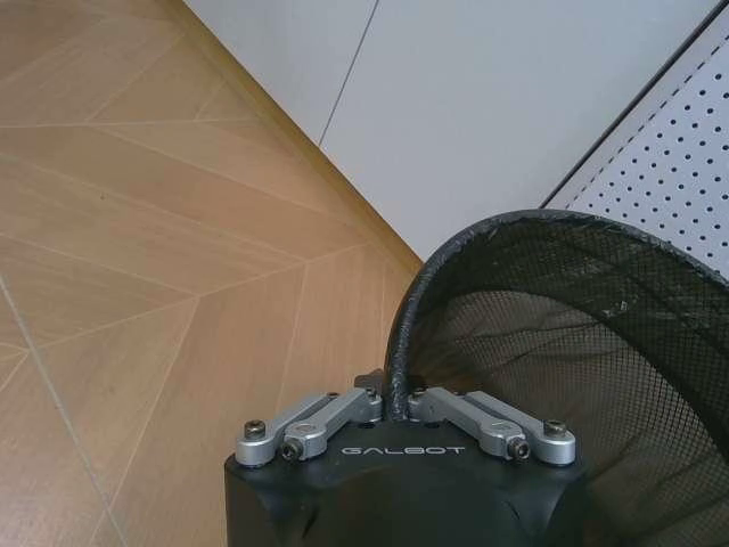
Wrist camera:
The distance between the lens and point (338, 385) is 64.9 centimetres.
